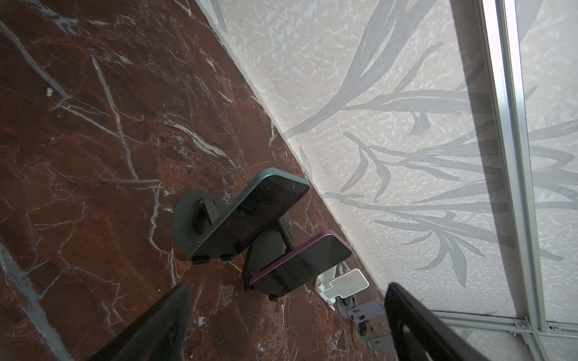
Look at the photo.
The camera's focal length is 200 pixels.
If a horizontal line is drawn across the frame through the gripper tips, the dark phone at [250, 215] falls above it.
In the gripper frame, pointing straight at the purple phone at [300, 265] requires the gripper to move down.
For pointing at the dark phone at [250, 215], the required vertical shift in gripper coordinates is down.
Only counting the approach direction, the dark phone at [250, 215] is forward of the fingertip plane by 10.8 centimeters.
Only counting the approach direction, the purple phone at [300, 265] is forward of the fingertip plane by 14.2 centimeters.
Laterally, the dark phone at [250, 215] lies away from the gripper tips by 3.6 centimeters to the left.
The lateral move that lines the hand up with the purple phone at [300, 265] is 2.0 centimeters to the right.
